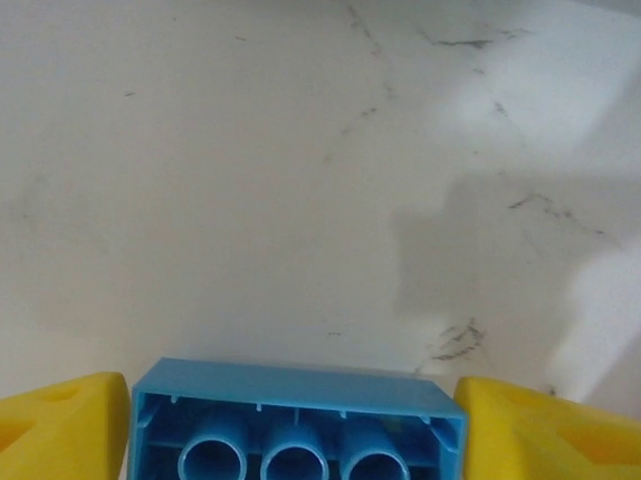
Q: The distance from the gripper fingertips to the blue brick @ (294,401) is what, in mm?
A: Around 12mm
